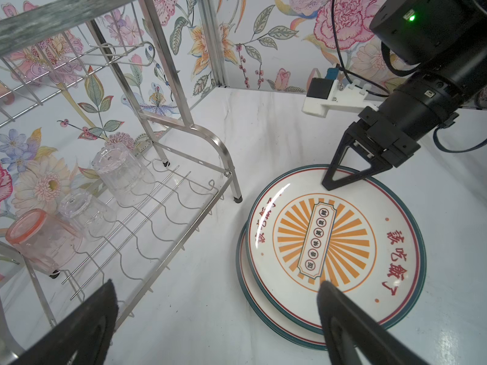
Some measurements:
What direction should the gripper shift laterally to get farther from the dish rack seen at (184, 195)?
Answer: right
Can you tell if your hand is to the right of the white sunburst plate seen at (343, 236)?
Answer: No.
which direction in depth does the dish rack seen at (184, 195) travel to get to the white sunburst plate seen at (343, 236): farther from the camera or closer to it?
Answer: closer
